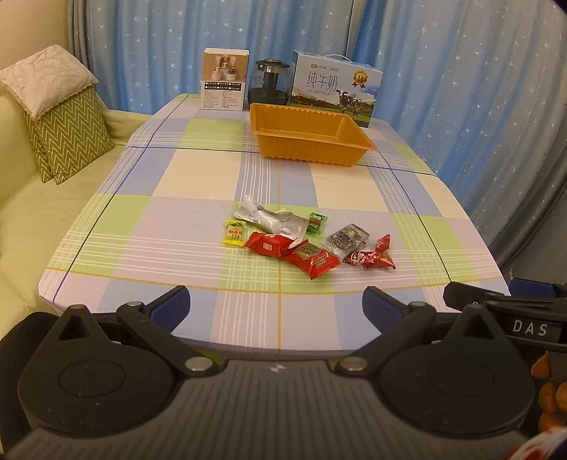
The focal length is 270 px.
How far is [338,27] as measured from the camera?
0.715 meters

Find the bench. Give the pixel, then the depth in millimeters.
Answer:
(65, 200), 817 millimeters

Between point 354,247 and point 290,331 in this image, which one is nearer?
point 290,331

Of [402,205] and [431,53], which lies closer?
[402,205]

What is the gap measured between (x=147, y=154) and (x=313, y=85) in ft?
1.687

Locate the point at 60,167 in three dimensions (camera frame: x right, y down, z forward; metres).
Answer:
(-0.978, -0.256, 0.874)

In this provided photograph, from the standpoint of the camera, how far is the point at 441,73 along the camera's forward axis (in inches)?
29.69

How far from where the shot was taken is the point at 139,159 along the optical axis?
19.76 inches

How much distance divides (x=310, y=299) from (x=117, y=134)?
1.335 metres

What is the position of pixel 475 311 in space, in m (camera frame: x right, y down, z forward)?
(0.072, 0.032, 0.072)

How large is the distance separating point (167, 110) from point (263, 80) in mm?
311

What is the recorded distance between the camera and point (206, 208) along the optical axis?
42.1cm

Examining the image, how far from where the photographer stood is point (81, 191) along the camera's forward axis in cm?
87.2

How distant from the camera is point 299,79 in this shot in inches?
27.62

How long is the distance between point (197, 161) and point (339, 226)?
313mm

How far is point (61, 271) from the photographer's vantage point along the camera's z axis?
0.924 feet

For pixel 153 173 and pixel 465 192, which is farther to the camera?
pixel 465 192

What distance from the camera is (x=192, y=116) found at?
68.9 centimetres
